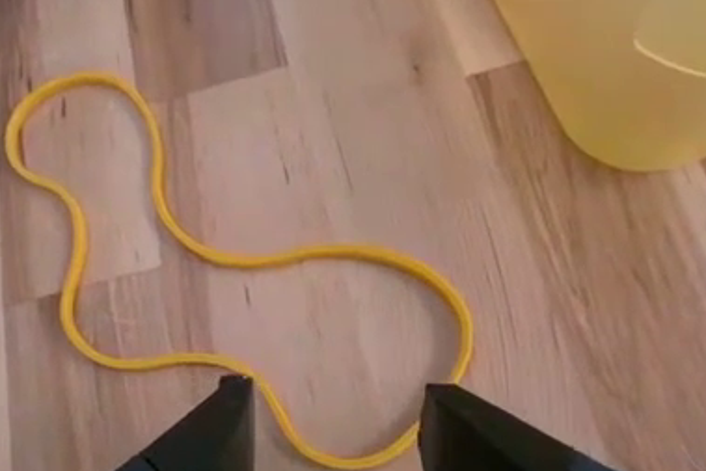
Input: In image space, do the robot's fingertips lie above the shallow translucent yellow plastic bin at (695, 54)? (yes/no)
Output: No.
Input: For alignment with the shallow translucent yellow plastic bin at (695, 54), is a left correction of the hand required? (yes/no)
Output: No.
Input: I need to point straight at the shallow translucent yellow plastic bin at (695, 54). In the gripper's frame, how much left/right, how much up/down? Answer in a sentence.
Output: The sideways and vertical offset from the gripper's axis to the shallow translucent yellow plastic bin at (695, 54) is 2.2 inches right and 2.3 inches up.
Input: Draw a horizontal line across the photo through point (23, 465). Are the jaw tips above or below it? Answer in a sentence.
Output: In the photo, the jaw tips are above point (23, 465).
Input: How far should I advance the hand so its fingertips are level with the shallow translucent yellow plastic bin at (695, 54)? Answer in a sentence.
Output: Along the gripper's pointing direction, the shallow translucent yellow plastic bin at (695, 54) lies ahead of the fingertips by 0.3 inches.
